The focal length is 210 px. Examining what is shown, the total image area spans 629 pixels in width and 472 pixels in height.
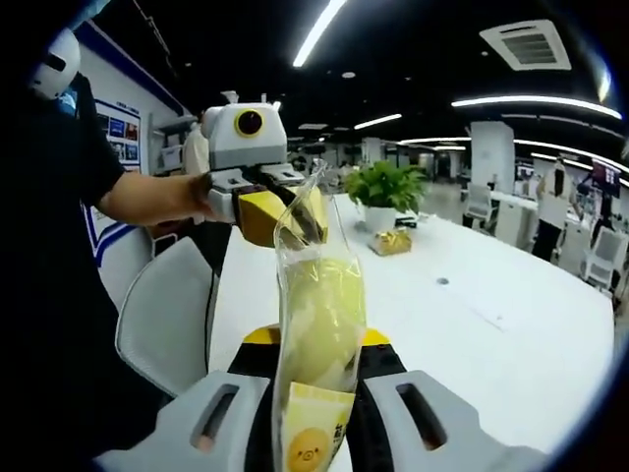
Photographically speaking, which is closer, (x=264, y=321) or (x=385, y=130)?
(x=264, y=321)

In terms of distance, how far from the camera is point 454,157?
4557 mm

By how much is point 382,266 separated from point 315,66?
3.740 meters

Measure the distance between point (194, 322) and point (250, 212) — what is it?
1.341 feet

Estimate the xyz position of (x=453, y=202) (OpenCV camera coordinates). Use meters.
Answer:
(3.360, -0.773, 4.265)

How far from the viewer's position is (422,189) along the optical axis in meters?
0.832

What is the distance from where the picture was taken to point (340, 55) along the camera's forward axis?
244.6 cm

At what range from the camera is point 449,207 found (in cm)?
417.3

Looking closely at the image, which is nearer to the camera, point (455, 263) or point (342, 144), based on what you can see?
point (455, 263)

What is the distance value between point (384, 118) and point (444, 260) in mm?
5297

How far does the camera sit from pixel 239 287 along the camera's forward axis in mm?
559

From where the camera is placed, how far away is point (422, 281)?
1.750 feet

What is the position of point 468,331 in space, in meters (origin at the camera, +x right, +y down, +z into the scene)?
(0.324, 0.210, 0.319)

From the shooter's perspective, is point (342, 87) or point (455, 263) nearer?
point (455, 263)

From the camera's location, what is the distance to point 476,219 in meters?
2.851

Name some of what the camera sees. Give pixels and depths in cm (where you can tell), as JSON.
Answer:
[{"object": "potted plant", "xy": [385, 187], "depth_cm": 81.4}, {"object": "white chair", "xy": [167, 315], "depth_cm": 31.5}, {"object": "white table", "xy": [472, 315], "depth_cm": 36.2}, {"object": "clear plastic bag", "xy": [319, 295]}]

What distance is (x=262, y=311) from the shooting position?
460 mm

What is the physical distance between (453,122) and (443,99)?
116.9cm
